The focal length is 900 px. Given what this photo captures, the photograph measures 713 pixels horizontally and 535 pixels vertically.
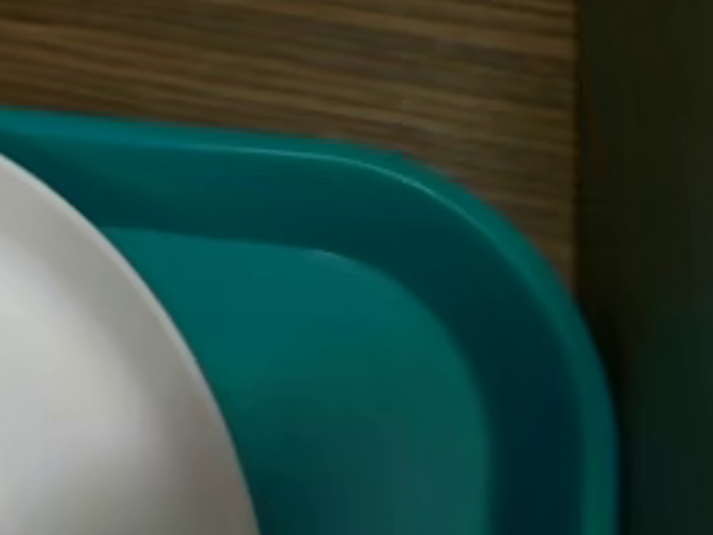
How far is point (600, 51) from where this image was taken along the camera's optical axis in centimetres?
17.3

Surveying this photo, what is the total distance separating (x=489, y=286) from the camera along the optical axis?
15.2cm

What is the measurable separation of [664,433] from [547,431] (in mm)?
17

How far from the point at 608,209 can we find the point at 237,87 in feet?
0.23

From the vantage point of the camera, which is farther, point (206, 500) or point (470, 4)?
point (470, 4)

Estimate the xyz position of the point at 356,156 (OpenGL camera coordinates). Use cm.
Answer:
(-0.1, 1.8, -15.0)

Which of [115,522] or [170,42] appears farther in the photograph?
[170,42]

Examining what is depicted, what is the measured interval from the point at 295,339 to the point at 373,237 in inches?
0.86

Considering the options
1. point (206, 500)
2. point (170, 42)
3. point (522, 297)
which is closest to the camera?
point (206, 500)

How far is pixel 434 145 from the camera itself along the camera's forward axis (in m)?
0.17

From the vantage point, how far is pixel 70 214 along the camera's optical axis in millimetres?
136

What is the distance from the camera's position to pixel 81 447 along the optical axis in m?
0.13

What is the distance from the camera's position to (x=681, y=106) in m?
0.14

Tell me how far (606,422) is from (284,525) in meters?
0.05

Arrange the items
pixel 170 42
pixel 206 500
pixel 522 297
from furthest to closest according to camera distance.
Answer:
pixel 170 42, pixel 522 297, pixel 206 500

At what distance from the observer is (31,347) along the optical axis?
13.8 centimetres

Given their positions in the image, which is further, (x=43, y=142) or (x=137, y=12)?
(x=137, y=12)

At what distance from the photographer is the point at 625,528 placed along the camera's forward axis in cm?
14.0

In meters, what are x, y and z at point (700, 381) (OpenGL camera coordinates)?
(0.046, -0.016, -0.129)

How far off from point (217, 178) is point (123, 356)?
35mm

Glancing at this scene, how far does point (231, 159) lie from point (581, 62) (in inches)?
2.87

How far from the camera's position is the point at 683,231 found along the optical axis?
13.7 cm

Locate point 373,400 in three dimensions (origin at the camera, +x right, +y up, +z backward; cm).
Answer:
(0.2, -2.2, -15.2)
